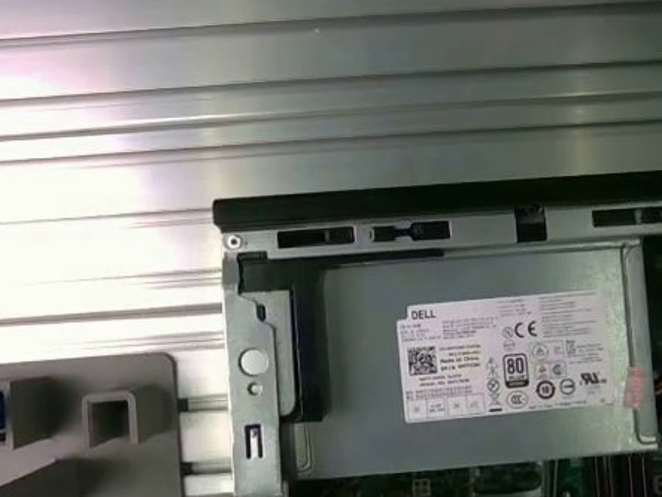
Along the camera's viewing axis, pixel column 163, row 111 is 0.394 m out.
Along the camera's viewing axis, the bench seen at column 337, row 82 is 0.392 m out.
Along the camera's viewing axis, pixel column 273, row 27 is 0.398 m out.
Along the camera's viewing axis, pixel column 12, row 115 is 0.398 m out.
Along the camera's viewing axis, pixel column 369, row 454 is 0.208 m out.
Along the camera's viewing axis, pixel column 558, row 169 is 0.380 m out.
